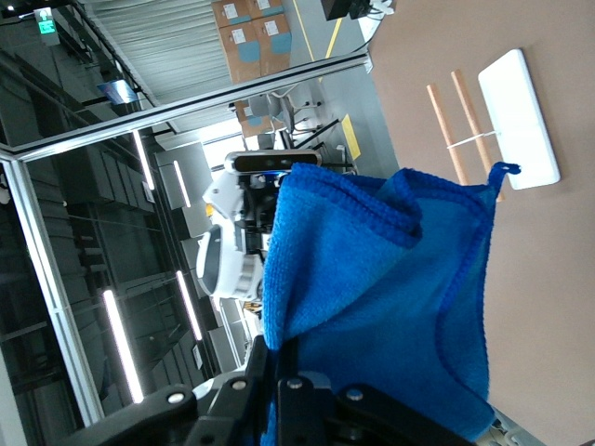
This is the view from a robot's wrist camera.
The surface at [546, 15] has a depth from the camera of 545 mm.
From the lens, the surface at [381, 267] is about 149 mm away.
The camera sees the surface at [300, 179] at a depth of 148 mm.
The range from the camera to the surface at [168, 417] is 102 mm.
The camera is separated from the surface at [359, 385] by 111 mm.
